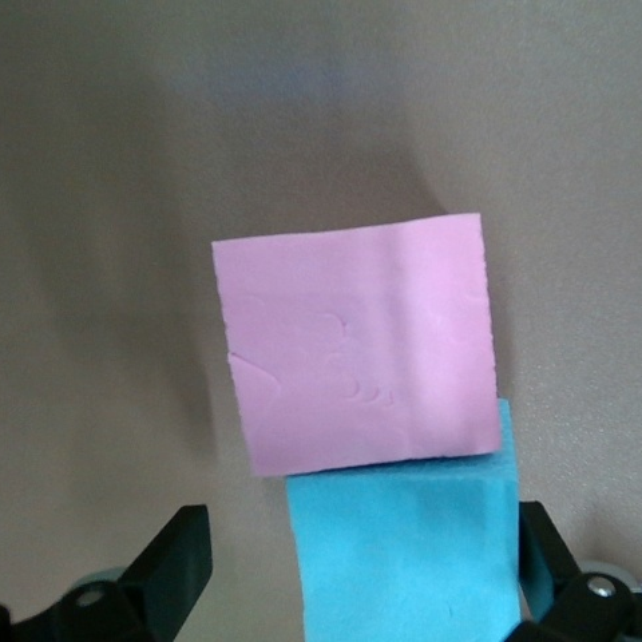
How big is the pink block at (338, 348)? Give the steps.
Real size ≈ 6.3 cm
Edge pixels: (229, 361), (490, 331)
Size in pixels = √((490 − 229)² + (361 − 331)²) = 263 px
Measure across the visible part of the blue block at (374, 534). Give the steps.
Real size ≈ 5.7 cm
Edge pixels: (295, 543), (516, 519)
Size in pixels = √((516 − 295)² + (543 − 519)²) = 222 px
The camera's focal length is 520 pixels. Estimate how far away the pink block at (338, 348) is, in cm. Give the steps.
Depth = focal length × real size ÷ size in pixels = 520 × 6.3 ÷ 263 = 12.5 cm
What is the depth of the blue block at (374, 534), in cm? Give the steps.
Depth = focal length × real size ÷ size in pixels = 520 × 5.7 ÷ 222 = 13.4 cm
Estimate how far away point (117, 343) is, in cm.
19.0
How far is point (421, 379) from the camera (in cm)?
12.5
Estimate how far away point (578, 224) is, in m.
0.17
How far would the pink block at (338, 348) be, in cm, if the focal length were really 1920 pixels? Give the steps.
Depth = focal length × real size ÷ size in pixels = 1920 × 6.3 ÷ 263 = 46.0 cm
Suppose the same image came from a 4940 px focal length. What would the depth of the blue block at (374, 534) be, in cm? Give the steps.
Depth = focal length × real size ÷ size in pixels = 4940 × 5.7 ÷ 222 = 126.8 cm
